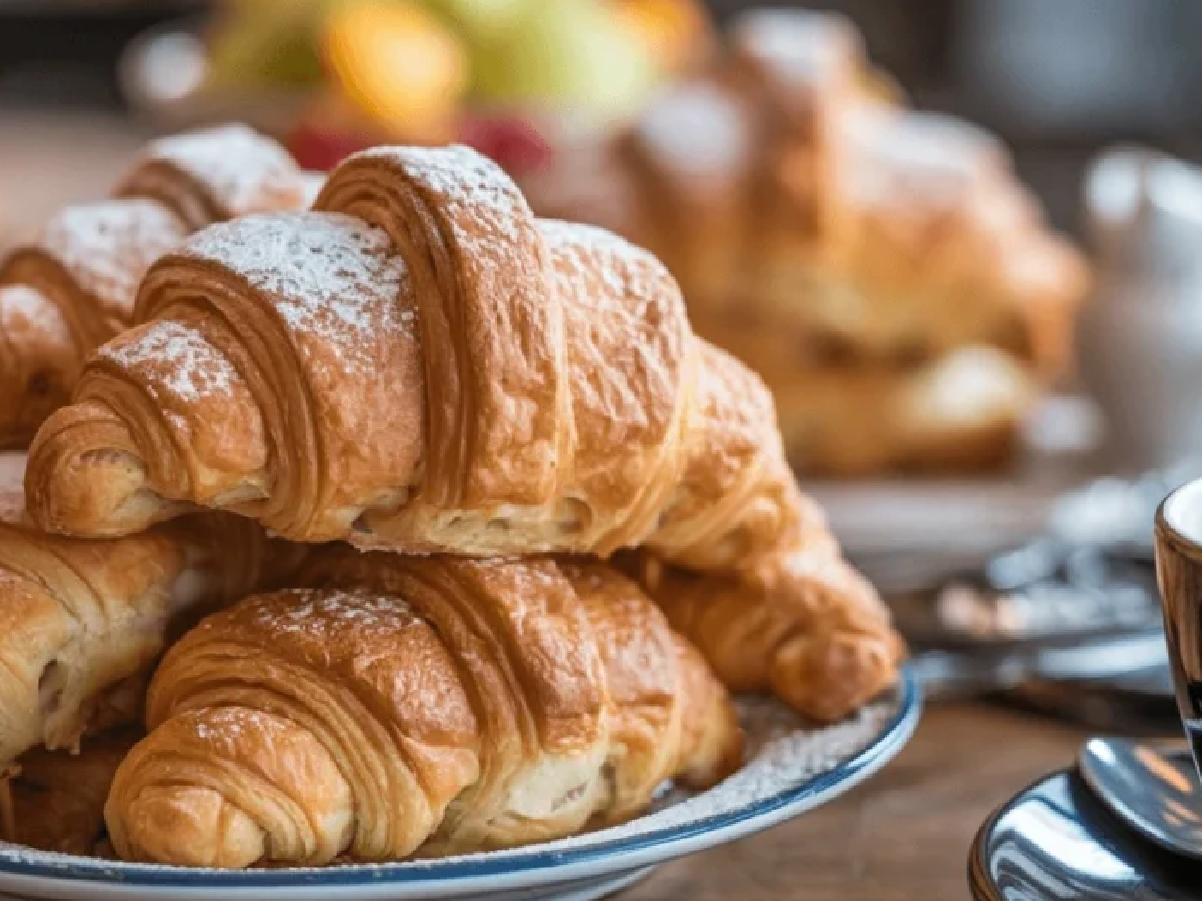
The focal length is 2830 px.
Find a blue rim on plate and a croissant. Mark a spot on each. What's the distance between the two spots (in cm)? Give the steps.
Blue rim on plate: pixel (262, 879), depth: about 49.6 cm
Croissant: pixel (422, 384), depth: about 53.2 cm
Gap in the image plane: about 9.2 cm
Depth gap = 53.2 - 49.6 = 3.6 cm
Distance = sqrt(gap in the image plane^2 + depth gap^2) = sqrt(9.2^2 + 3.6^2) = 9.9 cm
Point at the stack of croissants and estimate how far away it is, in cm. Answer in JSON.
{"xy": [310, 531], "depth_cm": 53.2}
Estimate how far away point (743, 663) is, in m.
0.60
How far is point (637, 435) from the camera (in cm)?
54.5
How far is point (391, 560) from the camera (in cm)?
55.7
